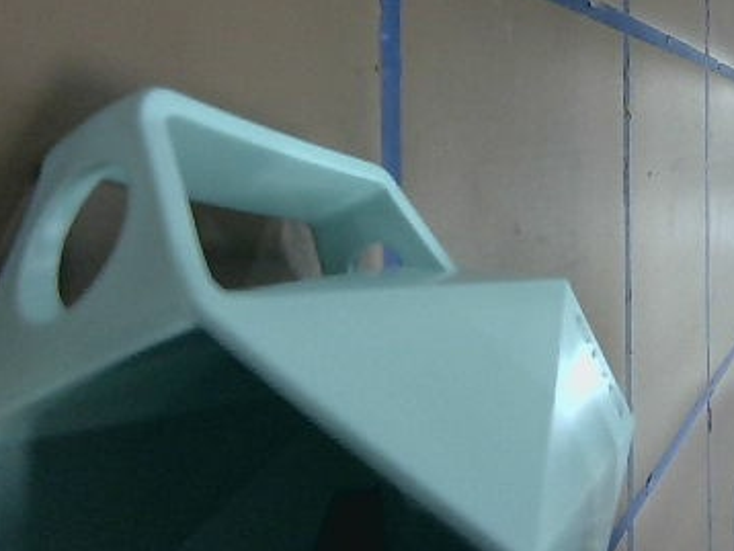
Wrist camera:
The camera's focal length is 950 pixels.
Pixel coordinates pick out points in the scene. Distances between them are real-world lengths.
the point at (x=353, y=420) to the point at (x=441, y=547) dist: 91 millimeters
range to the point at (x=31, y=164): 138 millimeters
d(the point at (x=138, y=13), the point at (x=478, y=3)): 145 millimeters
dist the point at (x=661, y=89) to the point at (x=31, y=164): 435 millimeters
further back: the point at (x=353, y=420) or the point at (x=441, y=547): The point at (x=441, y=547)
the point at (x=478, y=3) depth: 276 millimeters
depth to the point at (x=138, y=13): 154 millimeters
